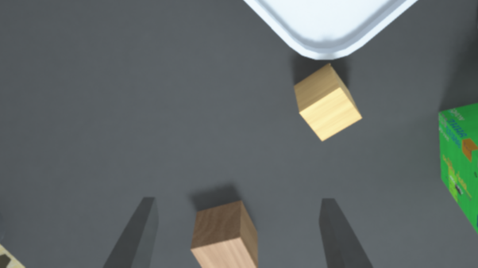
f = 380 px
left or right from the gripper to the cube at (225, 238): left
the block at (325, 102) lateral position vs fingertips: right 49mm
end effector to the block at (325, 102) axial: 87mm
point (46, 138) depth along approach from fingertips: 127mm
point (314, 30) lateral side relative to the gripper: right
